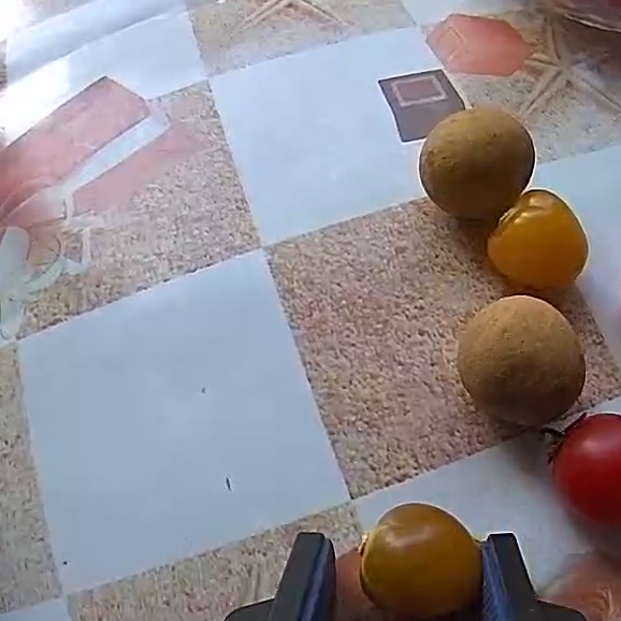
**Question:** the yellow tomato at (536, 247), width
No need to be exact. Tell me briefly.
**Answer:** About 0.02 m across.

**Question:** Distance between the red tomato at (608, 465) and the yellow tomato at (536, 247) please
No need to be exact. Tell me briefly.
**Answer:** Around 0.05 m.

